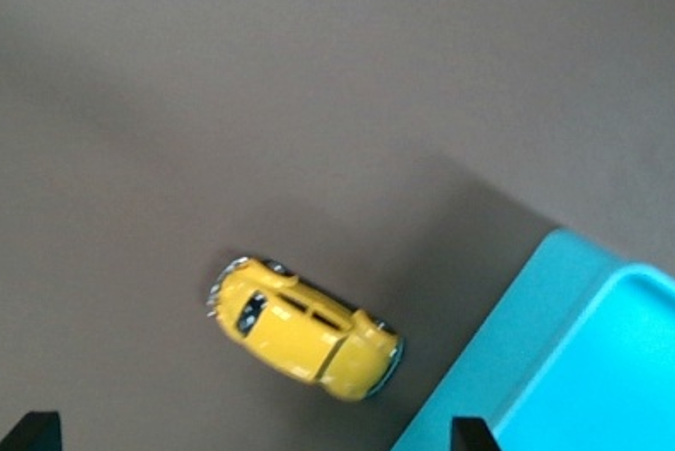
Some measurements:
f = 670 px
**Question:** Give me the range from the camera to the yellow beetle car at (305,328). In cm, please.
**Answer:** 35.7 centimeters

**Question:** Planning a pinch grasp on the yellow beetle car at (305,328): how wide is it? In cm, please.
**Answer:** 4.9 centimeters

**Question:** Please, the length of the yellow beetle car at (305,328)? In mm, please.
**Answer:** 111 millimeters

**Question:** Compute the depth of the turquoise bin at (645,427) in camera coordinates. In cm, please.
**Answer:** 39.9 centimeters

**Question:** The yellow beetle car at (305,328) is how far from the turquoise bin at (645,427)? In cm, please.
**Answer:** 22.1 centimeters

